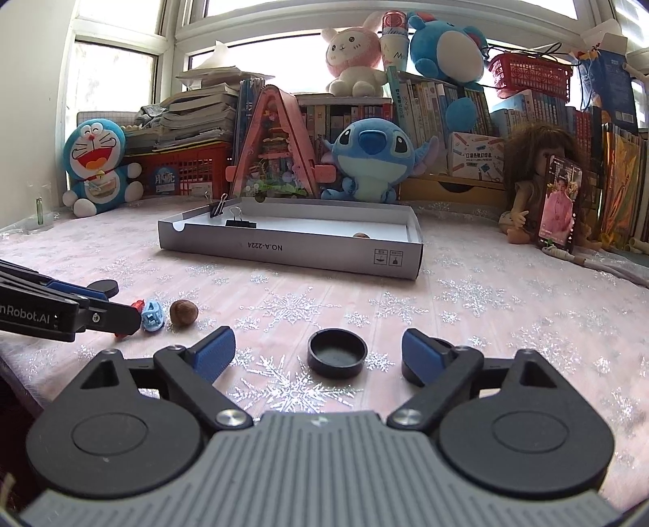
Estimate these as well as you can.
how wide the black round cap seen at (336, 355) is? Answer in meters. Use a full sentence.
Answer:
To grasp the black round cap seen at (336, 355), the gripper must open about 0.03 meters.
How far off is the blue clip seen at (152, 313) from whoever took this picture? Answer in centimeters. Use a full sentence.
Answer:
The range from the camera to the blue clip seen at (152, 313) is 18 centimeters.
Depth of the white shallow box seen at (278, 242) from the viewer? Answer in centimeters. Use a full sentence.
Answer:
In this image, the depth of the white shallow box seen at (278, 242) is roughly 30 centimeters.
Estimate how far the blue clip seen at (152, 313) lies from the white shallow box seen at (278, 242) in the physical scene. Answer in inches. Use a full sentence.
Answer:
The Euclidean distance from the white shallow box seen at (278, 242) to the blue clip seen at (152, 313) measures 6 inches.
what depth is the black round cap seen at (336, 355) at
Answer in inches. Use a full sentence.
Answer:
From the lens, the black round cap seen at (336, 355) is about 7 inches away.
